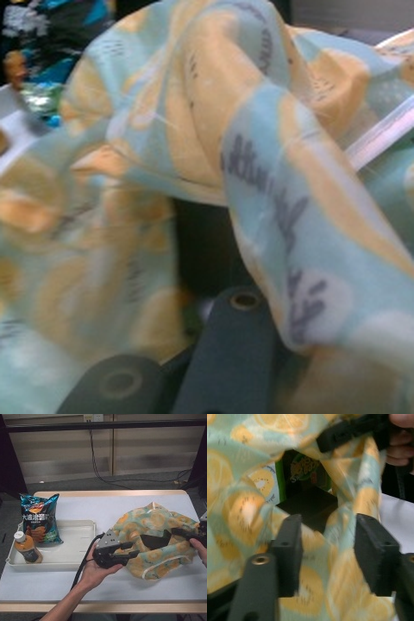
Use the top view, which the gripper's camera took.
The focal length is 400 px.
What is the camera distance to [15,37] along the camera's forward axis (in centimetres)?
46.5

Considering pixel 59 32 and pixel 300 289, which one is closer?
pixel 300 289

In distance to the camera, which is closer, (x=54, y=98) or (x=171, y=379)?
(x=171, y=379)

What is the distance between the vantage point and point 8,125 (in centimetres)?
56.8

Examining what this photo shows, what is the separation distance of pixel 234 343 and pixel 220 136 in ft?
0.15

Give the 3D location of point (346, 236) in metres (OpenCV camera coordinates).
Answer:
(0.023, 0.005, 0.064)

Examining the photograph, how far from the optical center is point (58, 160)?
0.21 m

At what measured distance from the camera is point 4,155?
0.51 m

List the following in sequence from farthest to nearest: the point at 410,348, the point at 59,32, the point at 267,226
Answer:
1. the point at 59,32
2. the point at 267,226
3. the point at 410,348

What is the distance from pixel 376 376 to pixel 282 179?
0.04m

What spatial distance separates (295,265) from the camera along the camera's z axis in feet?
0.22

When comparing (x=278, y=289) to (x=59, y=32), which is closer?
(x=278, y=289)

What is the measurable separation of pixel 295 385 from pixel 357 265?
0.076ft

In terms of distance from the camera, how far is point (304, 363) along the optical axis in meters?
0.06

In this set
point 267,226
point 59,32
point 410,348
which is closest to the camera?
point 410,348

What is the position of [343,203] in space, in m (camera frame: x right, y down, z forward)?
(0.024, -0.001, 0.068)

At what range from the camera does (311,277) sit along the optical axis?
6.5 cm

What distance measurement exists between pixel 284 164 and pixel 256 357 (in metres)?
0.04

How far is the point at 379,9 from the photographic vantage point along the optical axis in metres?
1.41

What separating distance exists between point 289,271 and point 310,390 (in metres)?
0.02

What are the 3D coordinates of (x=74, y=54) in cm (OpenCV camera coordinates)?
(-14.7, -17.2, 47.0)

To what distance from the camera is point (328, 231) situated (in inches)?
2.60
